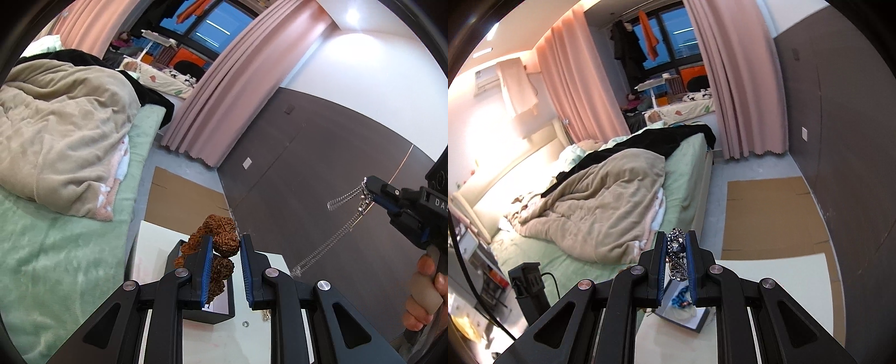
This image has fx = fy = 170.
Prompt: Find the distance between the surface at (592,139) and the camera. Tell me briefly.
Response: 2.003 m, roughly.

Prompt: Find the distance between the surface at (731,119) and the camera. Tell me briefly.
Response: 1.379 m, roughly.

Prompt: Find the distance between the surface at (809,189) and the camera. Tell me briefly.
Response: 1.022 m, roughly.

